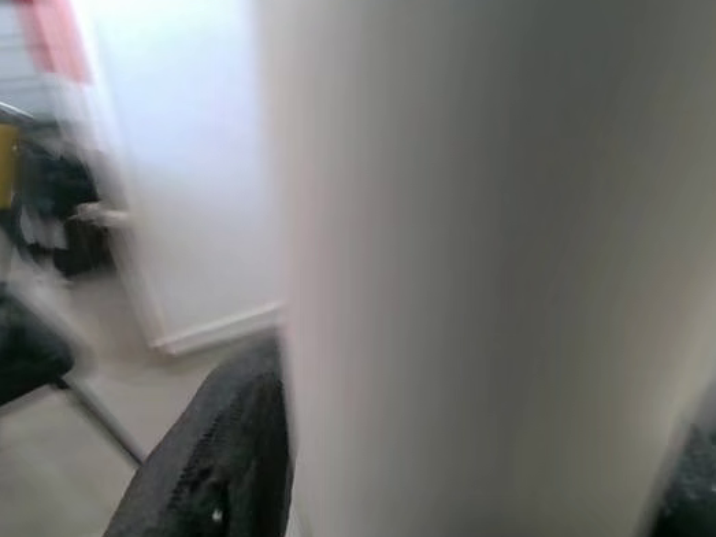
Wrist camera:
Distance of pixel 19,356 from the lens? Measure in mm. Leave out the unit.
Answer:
888
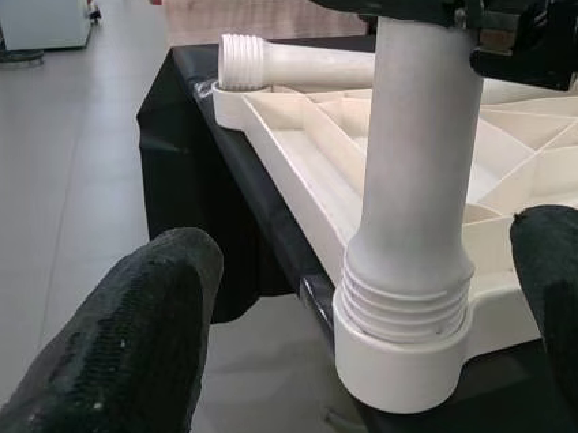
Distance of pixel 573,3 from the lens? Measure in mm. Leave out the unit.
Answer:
119
